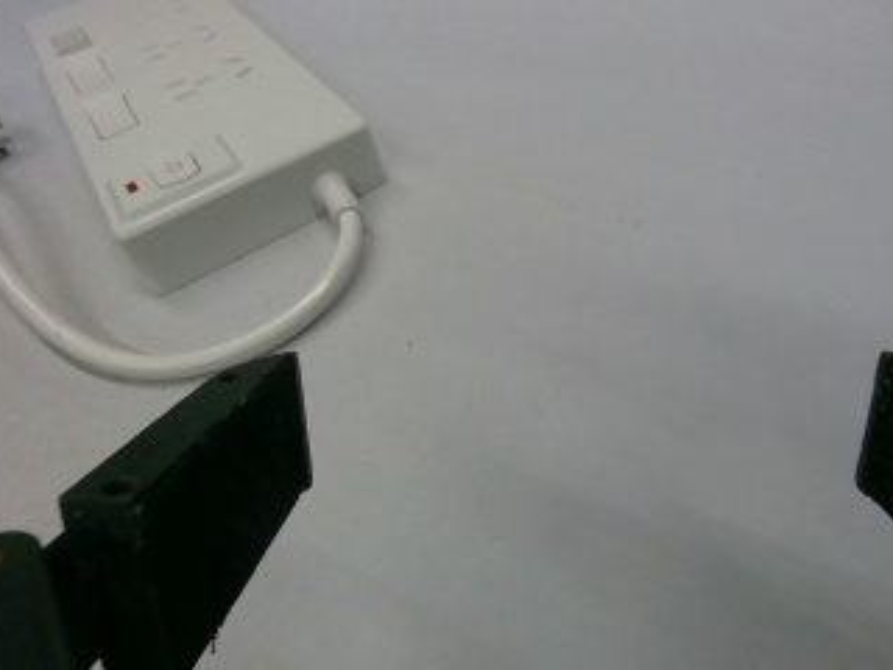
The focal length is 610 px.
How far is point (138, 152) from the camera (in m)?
0.208
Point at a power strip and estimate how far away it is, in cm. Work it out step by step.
Location: (207, 127)
Edge pixels: (85, 163), (306, 70)
Span in pixels = √((306 − 85)² + (163 − 70)²) = 240 px
True span ≈ 8.3 cm
Distance = focal length × true span ÷ span in pixels = 610 × 8.3 ÷ 240 = 21.1 cm
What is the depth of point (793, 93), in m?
0.233
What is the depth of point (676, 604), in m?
0.123
